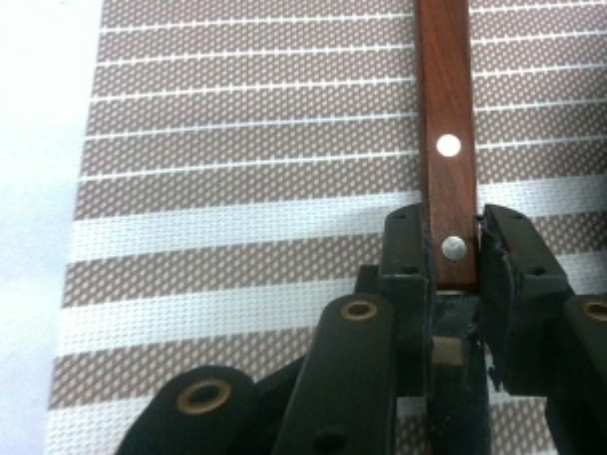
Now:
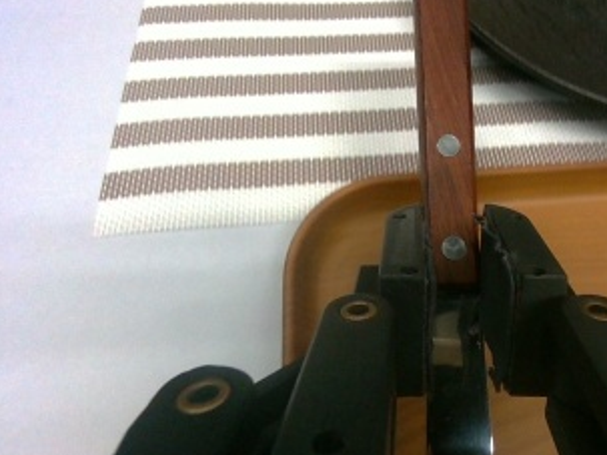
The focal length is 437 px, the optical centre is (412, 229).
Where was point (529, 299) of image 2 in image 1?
on the gripper
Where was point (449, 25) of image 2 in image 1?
moved
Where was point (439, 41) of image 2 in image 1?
moved
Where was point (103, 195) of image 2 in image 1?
out of view
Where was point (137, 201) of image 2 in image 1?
out of view
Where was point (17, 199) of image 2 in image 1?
out of view
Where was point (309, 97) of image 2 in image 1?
out of view
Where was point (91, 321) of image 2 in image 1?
out of view
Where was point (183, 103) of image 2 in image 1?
out of view
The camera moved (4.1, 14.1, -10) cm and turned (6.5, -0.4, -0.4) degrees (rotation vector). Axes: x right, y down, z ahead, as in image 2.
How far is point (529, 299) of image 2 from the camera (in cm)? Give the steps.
Same point in image 1: it moves with the camera, so can't triangulate
Depth ≈ 7.5 cm
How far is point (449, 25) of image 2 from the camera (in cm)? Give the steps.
Same point in image 1: it moved, so can't triangulate
Depth ≈ 10.5 cm
